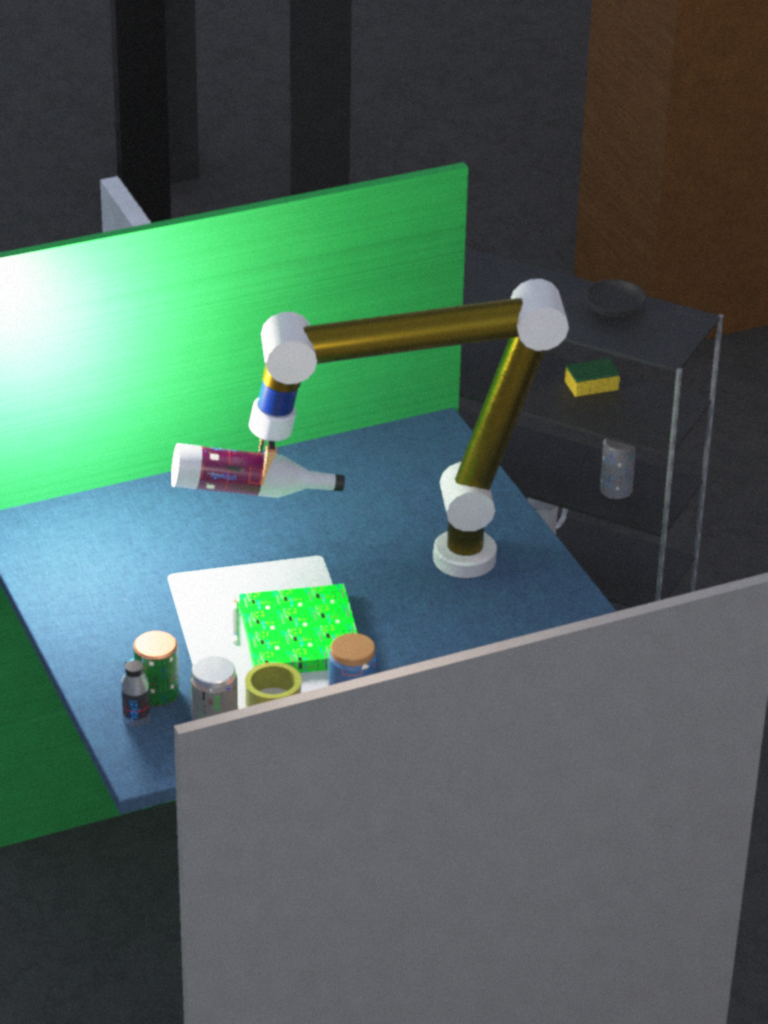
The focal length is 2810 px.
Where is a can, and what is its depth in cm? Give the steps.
Position in the image: (159, 666)
Opposite edges: (155, 631), (158, 705)
Span in pixels = √((158 − 155)² + (705 − 631)²) = 74 px
Real span ≈ 12.6 cm
Depth = focal length × real span ÷ span in pixels = 2810 × 12.6 ÷ 74 = 478.5 cm
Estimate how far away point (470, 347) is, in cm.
576.1
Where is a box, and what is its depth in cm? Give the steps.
Position in the image: (295, 625)
Opposite edges: (246, 635), (354, 625)
Span in pixels = √((354 − 246)² + (635 − 625)²) = 108 px
Real span ≈ 19.1 cm
Depth = focal length × real span ÷ span in pixels = 2810 × 19.1 ÷ 108 = 497.0 cm
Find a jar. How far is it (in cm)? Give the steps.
Position in the image: (213, 687)
Opposite edges: (191, 688), (237, 688)
Span in pixels = 237 − 191 = 46 px
Real span ≈ 7.6 cm
Depth = focal length × real span ÷ span in pixels = 2810 × 7.6 ÷ 46 = 464.3 cm
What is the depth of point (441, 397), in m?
5.487
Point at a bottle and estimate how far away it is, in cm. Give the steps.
Position in the image: (245, 473)
Opposite edges: (173, 464), (344, 483)
Span in pixels = √((344 − 173)² + (483 − 464)²) = 172 px
Real span ≈ 30.9 cm
Depth = focal length × real span ÷ span in pixels = 2810 × 30.9 ÷ 172 = 504.8 cm
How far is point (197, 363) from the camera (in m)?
5.205
